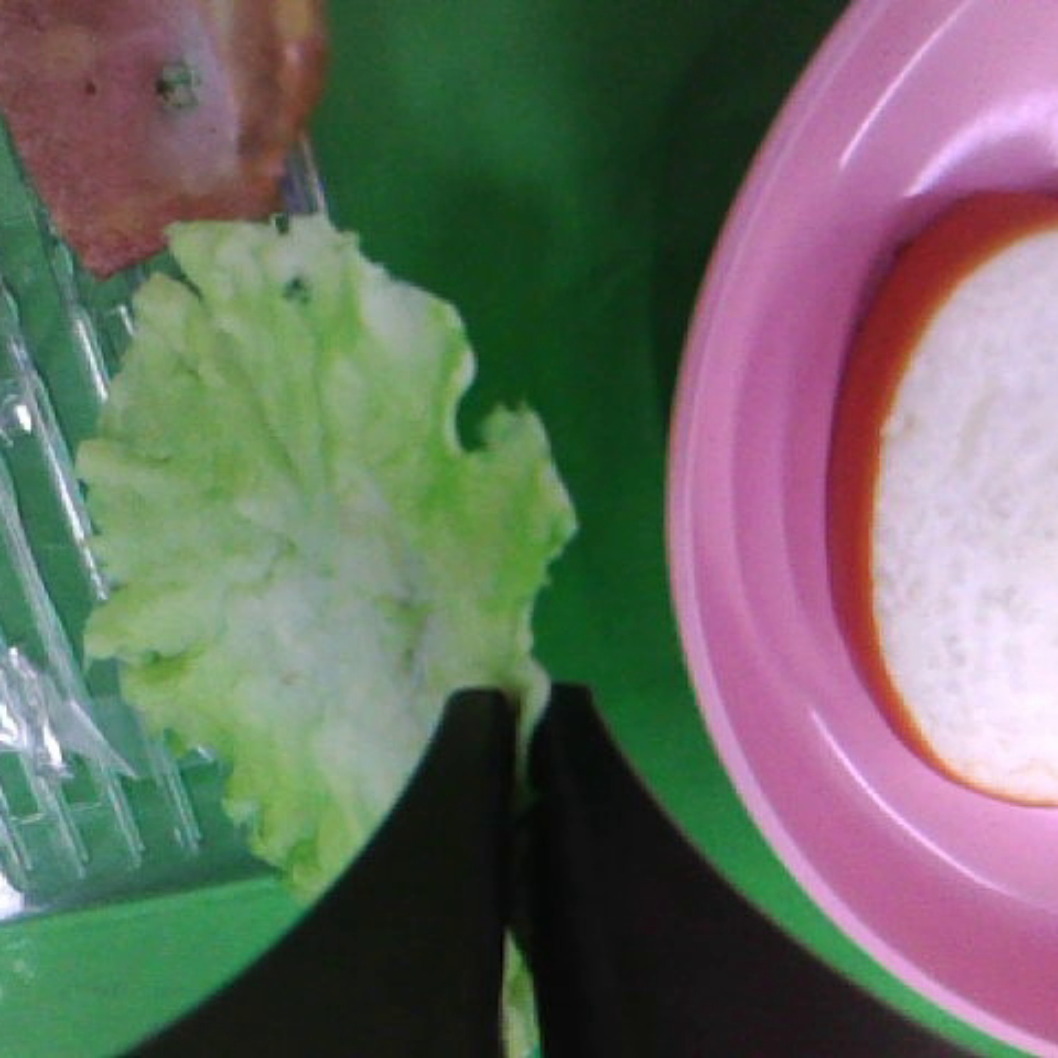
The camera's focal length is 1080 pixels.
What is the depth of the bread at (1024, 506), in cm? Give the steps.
Actual size ≈ 9.3 cm
Opposite edges: (1024, 195), (1024, 801)
Apparent size = 801 − 195 = 606 px
Depth = focal length × actual size / apparent size = 1080 × 9.3 / 606 = 16.6 cm
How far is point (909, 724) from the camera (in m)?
0.170
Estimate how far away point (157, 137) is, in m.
0.163
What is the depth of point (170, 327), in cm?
14.9
